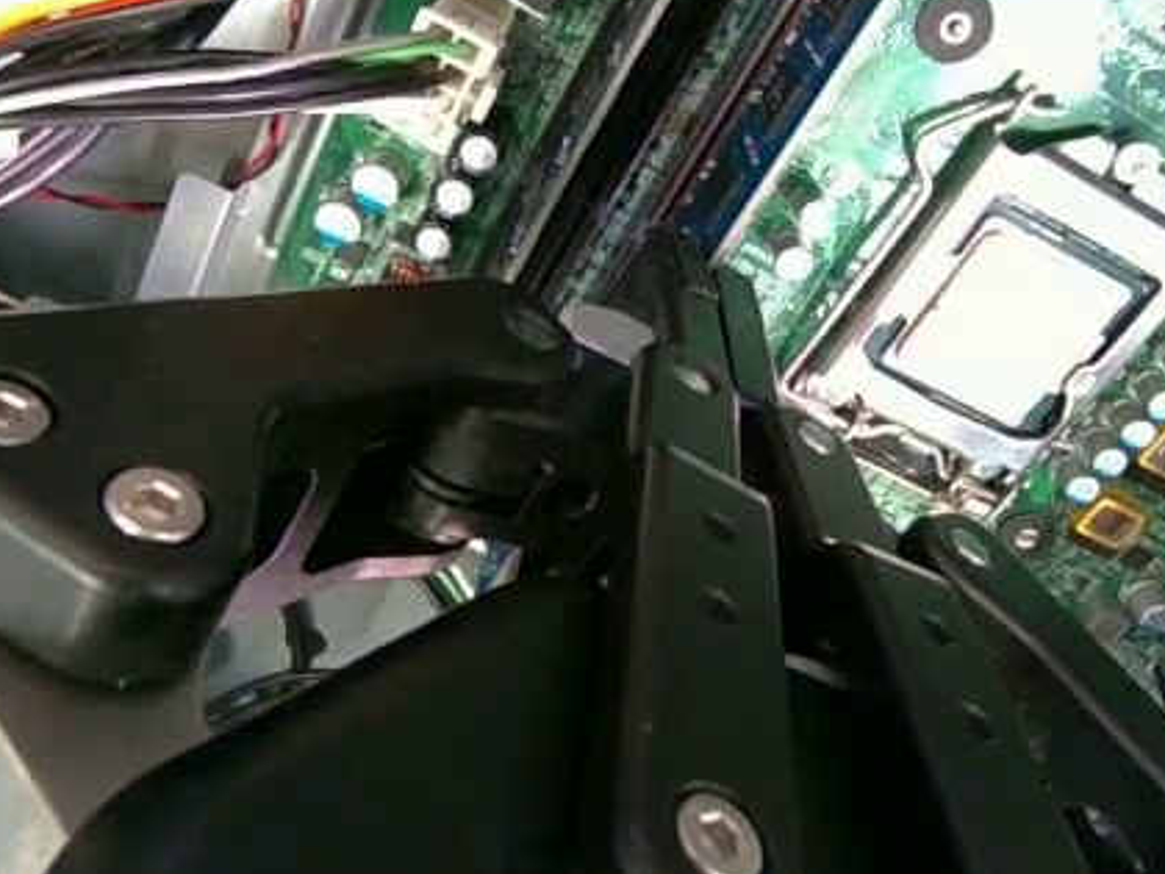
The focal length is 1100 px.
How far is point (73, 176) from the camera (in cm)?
20.7
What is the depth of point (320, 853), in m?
0.061
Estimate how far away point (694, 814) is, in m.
0.066
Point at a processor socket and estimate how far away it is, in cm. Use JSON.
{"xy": [999, 309], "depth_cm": 19.0}
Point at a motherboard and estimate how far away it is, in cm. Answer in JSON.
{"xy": [1072, 109], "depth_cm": 17.6}
